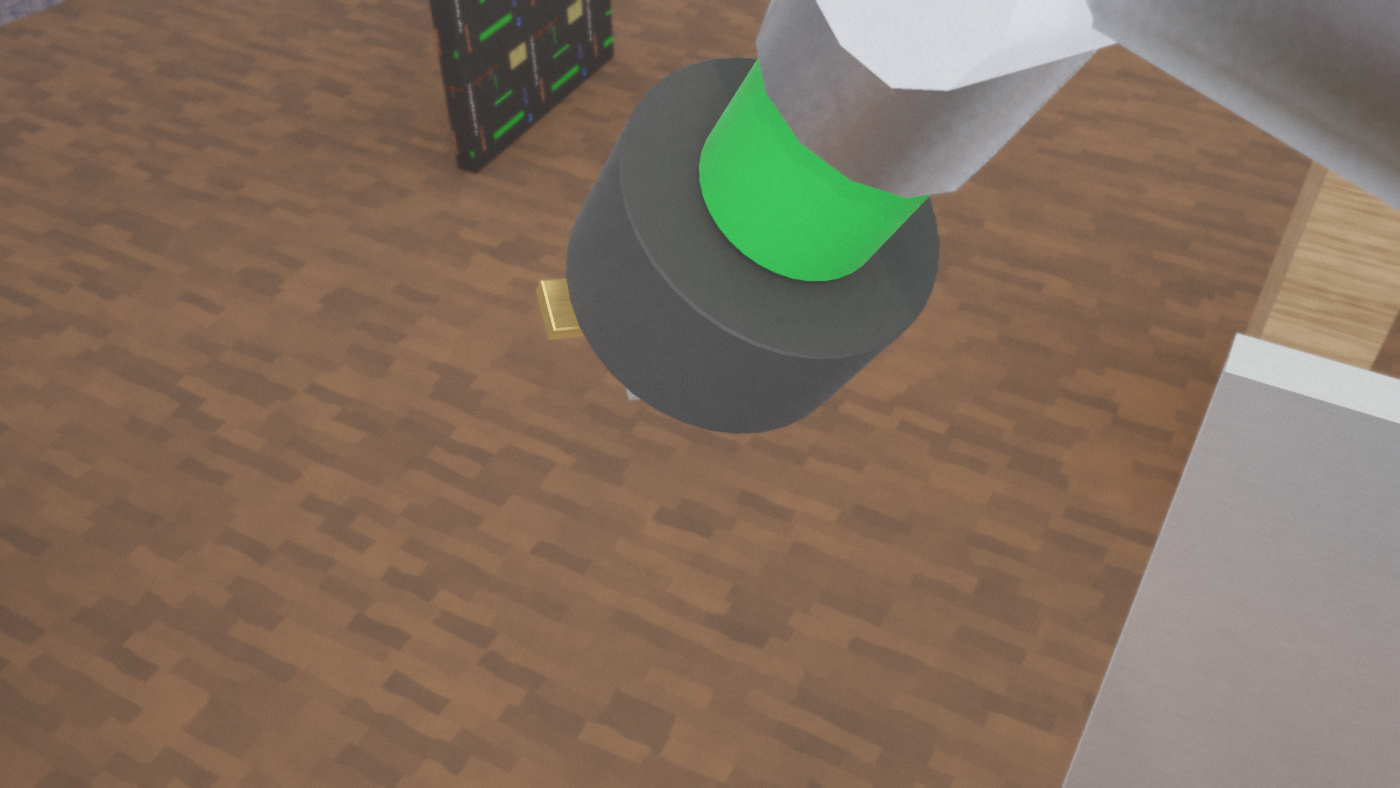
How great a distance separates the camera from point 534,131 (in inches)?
82.79

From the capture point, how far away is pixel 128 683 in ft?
4.284

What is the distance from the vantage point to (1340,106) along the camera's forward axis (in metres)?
0.130

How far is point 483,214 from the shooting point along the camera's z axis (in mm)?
1926

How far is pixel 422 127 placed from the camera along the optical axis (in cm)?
211.6

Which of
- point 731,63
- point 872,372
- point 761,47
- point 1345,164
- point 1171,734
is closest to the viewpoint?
point 1345,164

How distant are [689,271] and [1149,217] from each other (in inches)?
70.66

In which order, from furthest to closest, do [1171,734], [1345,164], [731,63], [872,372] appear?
[872,372] > [1171,734] > [731,63] > [1345,164]

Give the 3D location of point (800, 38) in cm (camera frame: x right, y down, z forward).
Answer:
(1.9, -6.6, 22.5)

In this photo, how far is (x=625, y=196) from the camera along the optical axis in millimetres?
272

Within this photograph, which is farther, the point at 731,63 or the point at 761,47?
the point at 731,63

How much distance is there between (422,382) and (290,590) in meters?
0.359

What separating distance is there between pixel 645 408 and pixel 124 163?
1.071 m

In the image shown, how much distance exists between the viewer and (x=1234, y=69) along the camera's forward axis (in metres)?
0.144

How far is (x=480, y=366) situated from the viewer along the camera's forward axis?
166.7 centimetres

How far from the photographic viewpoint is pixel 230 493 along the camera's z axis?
150.2cm

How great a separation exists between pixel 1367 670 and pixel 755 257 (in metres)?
0.290

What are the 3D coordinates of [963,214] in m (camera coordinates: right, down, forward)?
(0.412, -0.281, 1.913)

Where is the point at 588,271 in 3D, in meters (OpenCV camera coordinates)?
(-0.027, -0.030, 0.295)

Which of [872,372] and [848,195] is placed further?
[872,372]

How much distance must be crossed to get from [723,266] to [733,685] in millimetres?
1078

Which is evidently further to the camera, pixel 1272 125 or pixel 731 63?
pixel 731 63

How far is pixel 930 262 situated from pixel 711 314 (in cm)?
6.3
